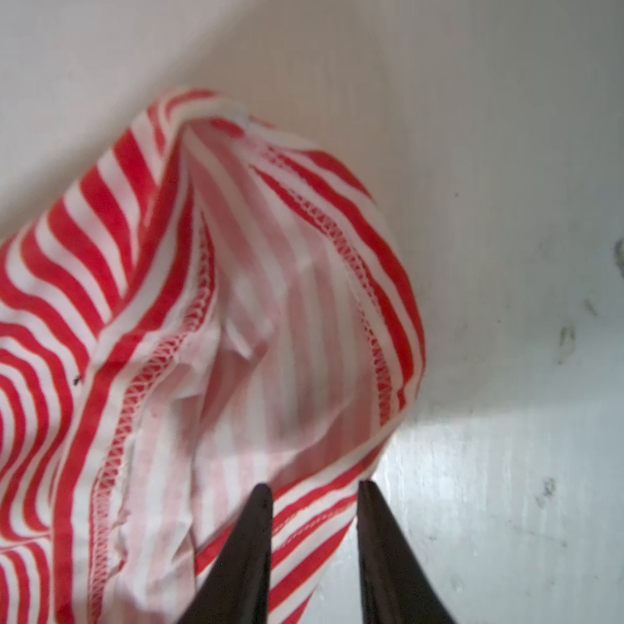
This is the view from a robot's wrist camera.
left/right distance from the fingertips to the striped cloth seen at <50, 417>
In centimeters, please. 8.2 centimeters to the left
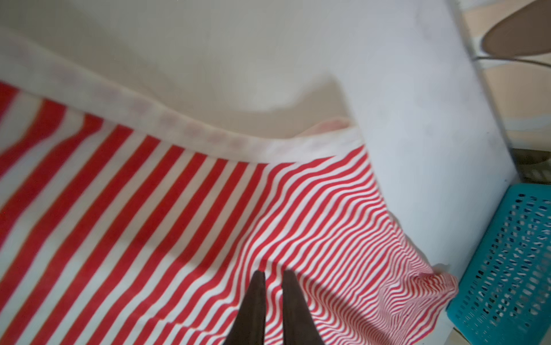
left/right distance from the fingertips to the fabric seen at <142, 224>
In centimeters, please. 5.7 centimeters to the left
